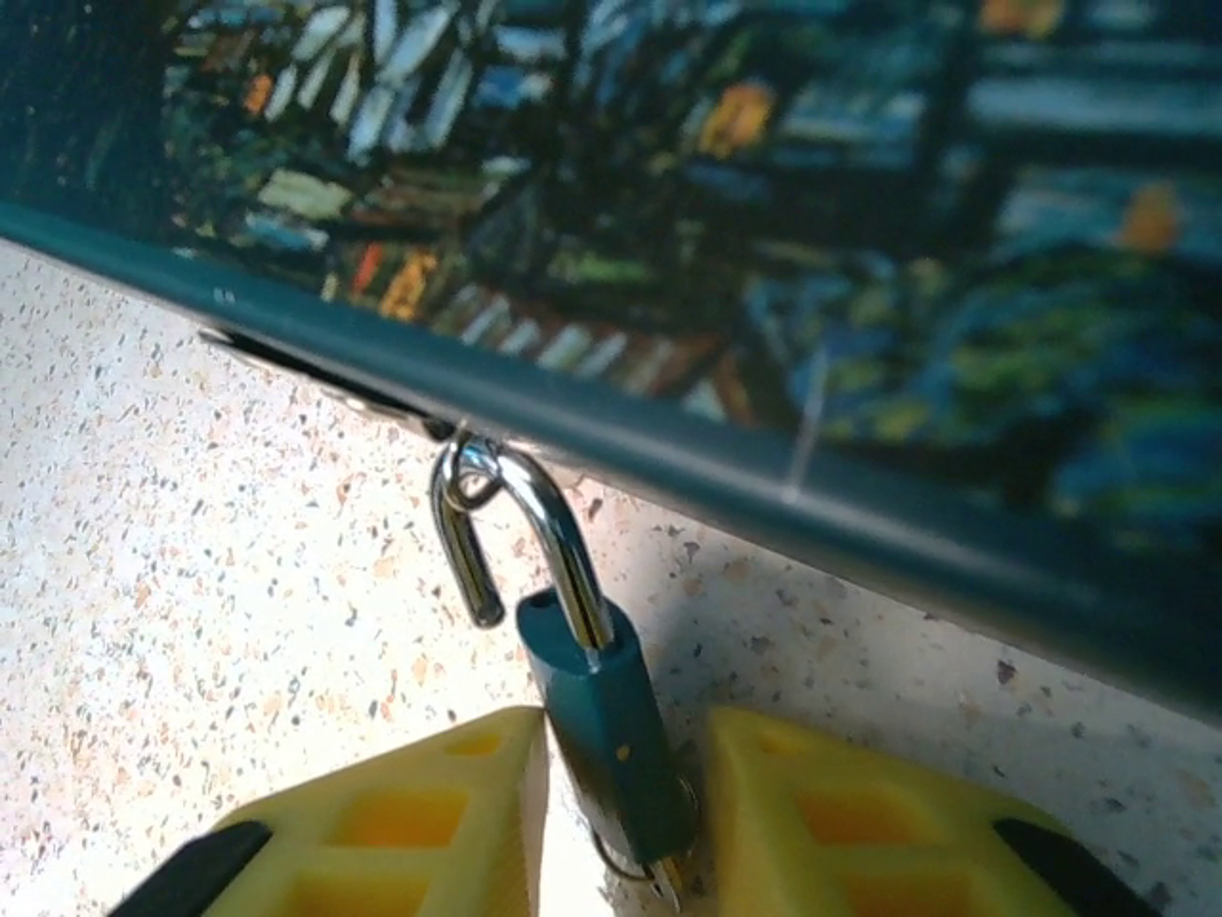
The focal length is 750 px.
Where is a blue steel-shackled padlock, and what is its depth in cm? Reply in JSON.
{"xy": [583, 648], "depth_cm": 7.7}
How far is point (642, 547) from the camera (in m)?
0.111
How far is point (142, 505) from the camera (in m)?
0.179
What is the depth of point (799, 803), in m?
0.070
